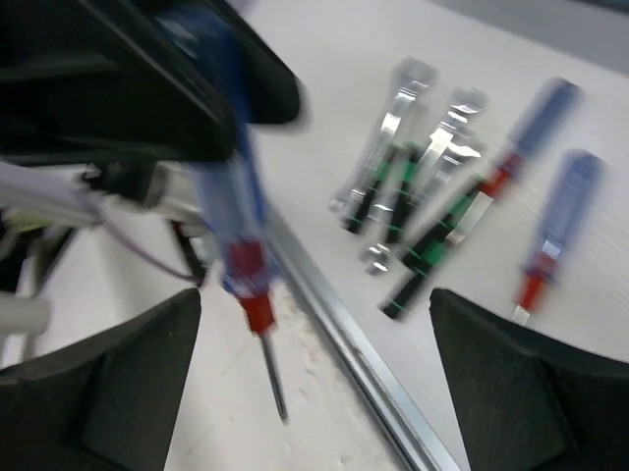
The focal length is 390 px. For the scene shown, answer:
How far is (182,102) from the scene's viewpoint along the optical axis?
0.288 feet

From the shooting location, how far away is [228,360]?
17.76 inches

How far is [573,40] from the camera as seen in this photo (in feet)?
1.008

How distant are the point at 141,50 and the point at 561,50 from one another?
1.134ft

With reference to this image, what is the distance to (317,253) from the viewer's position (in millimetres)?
416

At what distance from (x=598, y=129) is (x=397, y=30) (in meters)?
0.240

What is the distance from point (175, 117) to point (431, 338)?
0.924ft

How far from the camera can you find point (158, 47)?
8.6cm

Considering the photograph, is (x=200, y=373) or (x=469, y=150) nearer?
(x=469, y=150)

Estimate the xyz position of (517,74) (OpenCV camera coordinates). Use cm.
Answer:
(17.0, -14.1, 32.9)

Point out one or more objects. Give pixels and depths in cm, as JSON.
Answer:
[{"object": "metal rail", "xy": [354, 343], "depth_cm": 36.0}]

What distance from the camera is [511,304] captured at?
287 millimetres

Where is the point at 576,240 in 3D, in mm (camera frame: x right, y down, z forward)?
(182, 2, 271)

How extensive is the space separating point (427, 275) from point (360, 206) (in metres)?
0.098

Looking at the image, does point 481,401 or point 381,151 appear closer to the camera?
point 481,401

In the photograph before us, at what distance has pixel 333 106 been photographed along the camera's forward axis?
1.503 feet

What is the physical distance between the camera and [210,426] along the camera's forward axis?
1.446 feet

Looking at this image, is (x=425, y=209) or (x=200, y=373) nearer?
(x=425, y=209)
